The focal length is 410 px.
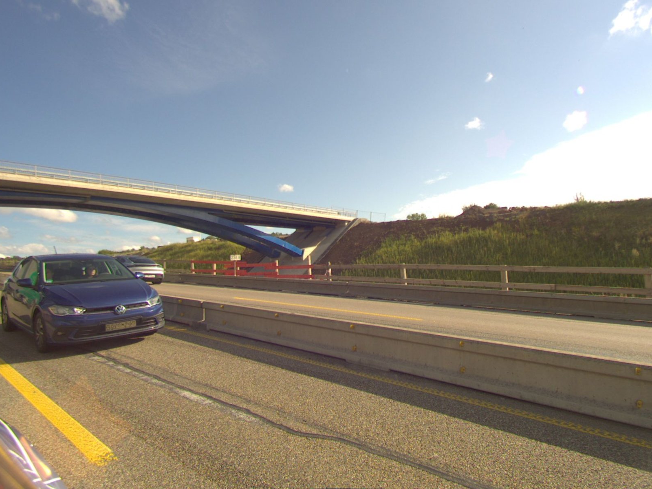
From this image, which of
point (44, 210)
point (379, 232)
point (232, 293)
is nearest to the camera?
point (232, 293)

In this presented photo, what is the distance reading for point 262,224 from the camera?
62076 mm

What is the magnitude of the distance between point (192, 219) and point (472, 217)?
35380 millimetres

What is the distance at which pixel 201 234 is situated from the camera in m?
56.4

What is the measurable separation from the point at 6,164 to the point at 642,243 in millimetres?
54238

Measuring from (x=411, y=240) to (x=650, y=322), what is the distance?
1797 inches

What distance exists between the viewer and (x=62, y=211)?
145ft

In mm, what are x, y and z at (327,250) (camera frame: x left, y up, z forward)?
(-330, -812, 61739)

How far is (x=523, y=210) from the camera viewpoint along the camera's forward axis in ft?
160

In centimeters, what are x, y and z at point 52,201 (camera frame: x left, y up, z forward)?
(2484, 386, 3799)

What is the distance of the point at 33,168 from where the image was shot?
115 feet

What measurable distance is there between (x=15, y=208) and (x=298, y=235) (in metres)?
41.2

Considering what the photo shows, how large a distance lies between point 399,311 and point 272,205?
45881mm

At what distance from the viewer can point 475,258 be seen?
4382cm

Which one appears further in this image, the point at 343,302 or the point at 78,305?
the point at 343,302

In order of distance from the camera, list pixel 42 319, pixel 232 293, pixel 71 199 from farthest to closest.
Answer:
pixel 71 199 > pixel 232 293 > pixel 42 319

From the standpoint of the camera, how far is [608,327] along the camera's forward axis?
7.80 meters

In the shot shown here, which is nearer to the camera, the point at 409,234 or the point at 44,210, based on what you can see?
the point at 44,210

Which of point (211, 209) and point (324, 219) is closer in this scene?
point (211, 209)

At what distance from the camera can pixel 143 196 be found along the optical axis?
4154 cm

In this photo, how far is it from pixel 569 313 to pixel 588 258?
107 ft

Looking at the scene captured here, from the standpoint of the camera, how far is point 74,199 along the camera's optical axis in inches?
1543

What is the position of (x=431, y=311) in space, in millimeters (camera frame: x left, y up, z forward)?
(-2629, -1627, 9971)
